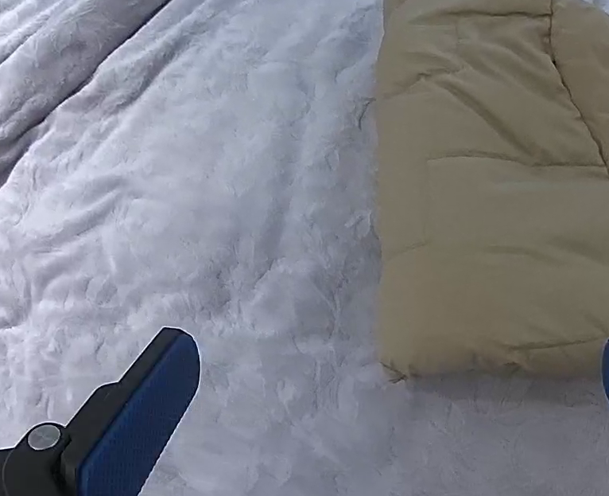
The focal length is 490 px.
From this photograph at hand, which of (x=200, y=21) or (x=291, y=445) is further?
(x=200, y=21)

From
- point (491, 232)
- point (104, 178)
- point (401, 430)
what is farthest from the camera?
point (104, 178)

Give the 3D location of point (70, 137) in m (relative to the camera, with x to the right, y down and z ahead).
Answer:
(-0.281, -0.120, 0.530)

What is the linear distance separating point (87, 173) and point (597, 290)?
0.50m

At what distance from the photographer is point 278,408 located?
387mm

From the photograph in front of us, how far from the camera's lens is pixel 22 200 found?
0.50 metres

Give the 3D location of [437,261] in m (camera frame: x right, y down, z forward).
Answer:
(0.084, 0.009, 0.307)

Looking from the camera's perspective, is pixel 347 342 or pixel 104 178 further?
pixel 104 178

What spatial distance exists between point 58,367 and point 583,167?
0.48m

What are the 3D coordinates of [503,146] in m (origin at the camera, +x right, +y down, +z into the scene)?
(0.134, -0.069, 0.313)

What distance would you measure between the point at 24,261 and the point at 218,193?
0.754ft

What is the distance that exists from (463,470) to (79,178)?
0.47 m

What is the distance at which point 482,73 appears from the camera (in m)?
0.33

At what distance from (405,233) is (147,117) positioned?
340 mm

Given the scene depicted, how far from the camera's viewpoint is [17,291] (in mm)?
458

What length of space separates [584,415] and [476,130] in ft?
0.80

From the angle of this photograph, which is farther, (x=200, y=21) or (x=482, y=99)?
(x=200, y=21)

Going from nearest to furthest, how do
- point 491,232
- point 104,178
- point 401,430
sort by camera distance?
point 491,232 → point 401,430 → point 104,178

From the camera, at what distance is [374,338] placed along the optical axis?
39.4 centimetres

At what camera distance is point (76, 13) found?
1.722 feet

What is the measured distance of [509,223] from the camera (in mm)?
293

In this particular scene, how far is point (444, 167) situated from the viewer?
12.54 inches

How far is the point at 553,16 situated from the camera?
1.037 feet
